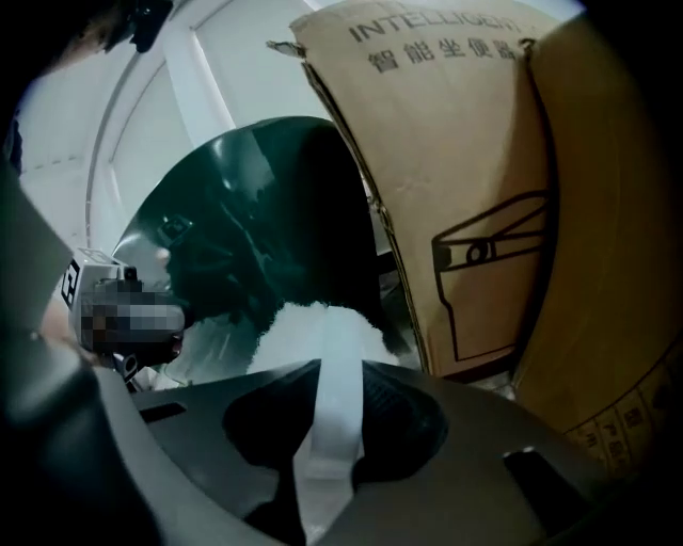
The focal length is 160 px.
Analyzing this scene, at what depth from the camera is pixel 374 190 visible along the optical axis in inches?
4.43

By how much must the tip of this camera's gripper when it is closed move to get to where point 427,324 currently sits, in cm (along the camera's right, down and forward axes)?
(10.6, 0.3, 6.3)

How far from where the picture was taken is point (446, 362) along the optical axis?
0.657 feet

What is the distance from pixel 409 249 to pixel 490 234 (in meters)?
0.072

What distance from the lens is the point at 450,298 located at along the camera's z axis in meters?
0.144

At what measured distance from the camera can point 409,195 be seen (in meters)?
0.117

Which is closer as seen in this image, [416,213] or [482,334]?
[416,213]

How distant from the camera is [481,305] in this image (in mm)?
141

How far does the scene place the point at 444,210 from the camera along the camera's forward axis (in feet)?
0.348

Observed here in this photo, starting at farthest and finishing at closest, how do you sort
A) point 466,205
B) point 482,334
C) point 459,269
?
point 482,334 → point 459,269 → point 466,205

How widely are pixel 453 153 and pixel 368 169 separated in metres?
0.063

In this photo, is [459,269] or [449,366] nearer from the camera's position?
[459,269]

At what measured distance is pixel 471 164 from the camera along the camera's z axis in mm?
83

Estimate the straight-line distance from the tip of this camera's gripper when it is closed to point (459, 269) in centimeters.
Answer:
12.9

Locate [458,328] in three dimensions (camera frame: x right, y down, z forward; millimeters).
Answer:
(139, 63, 164)

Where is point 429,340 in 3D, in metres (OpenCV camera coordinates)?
(0.111, 0.082, 0.183)

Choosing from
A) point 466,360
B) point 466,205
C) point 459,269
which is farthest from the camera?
point 466,360

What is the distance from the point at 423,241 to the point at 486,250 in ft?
0.191

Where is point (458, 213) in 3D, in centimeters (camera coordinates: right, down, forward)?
(9.0, -4.8, 10.4)

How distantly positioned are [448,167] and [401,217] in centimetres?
5.1

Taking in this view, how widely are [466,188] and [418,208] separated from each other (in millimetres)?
40

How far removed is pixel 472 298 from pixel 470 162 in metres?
0.125

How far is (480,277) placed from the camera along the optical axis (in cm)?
12.5

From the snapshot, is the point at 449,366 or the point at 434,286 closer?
the point at 434,286

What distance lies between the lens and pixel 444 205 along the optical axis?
4.10 inches

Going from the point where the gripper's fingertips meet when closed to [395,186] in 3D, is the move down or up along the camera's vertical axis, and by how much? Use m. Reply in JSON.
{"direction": "up", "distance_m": 0.122}
